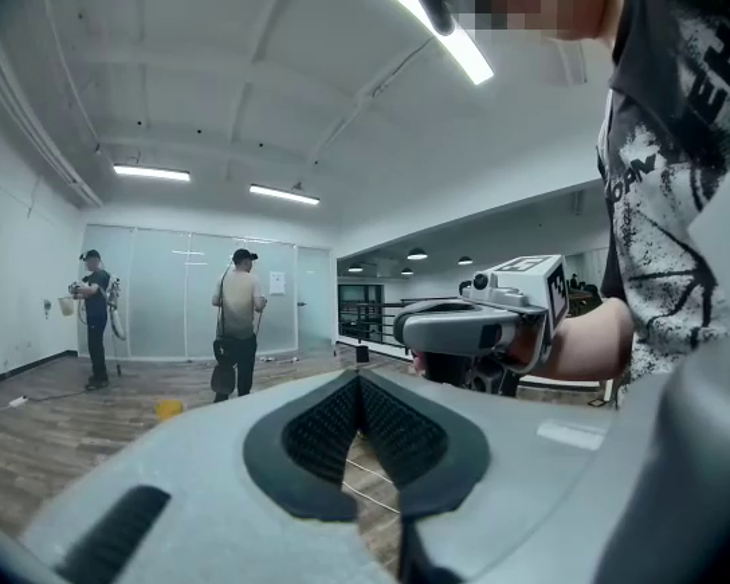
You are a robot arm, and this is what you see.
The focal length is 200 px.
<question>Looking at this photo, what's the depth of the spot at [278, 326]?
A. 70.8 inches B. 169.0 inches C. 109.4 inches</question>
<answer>B</answer>
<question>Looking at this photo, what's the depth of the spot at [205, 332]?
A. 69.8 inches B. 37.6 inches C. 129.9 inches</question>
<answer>C</answer>
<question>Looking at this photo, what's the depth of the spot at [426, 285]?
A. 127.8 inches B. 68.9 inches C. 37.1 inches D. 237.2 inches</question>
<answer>D</answer>
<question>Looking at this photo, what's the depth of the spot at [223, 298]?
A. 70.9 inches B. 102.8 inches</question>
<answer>A</answer>
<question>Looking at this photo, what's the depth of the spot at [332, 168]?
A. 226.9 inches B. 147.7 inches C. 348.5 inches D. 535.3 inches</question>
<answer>B</answer>
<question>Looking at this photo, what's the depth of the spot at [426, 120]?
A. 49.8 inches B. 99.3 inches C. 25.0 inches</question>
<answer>B</answer>
